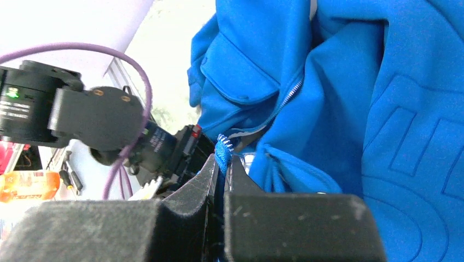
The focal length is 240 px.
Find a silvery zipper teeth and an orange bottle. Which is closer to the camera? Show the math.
Silvery zipper teeth: at (242, 133), depth: about 36.6 cm
Orange bottle: at (24, 185), depth: about 72.8 cm
Compare the depths: 36.6 < 72.8
Answer: silvery zipper teeth
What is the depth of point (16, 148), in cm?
114.5
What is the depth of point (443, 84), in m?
0.212
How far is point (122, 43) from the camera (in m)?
0.714
